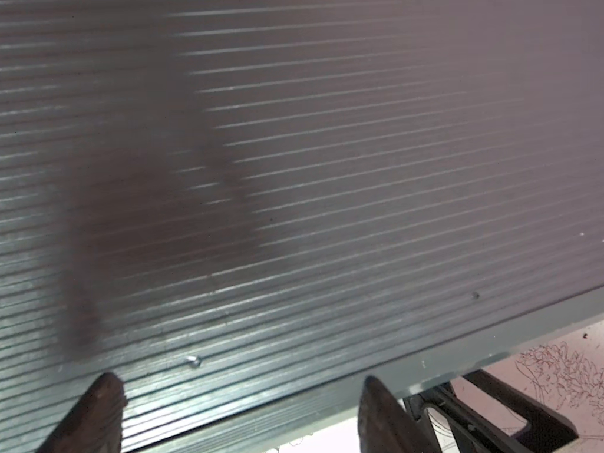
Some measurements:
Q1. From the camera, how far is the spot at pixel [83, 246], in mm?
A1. about 94 millimetres

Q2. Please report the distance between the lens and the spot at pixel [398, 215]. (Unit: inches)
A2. about 5.4 inches

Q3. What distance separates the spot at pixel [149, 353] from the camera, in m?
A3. about 0.105 metres

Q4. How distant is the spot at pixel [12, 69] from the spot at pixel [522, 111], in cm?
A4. about 16.3 centimetres

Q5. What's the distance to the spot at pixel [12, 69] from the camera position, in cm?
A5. about 8.2 centimetres

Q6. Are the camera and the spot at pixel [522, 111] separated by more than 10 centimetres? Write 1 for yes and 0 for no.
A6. 1

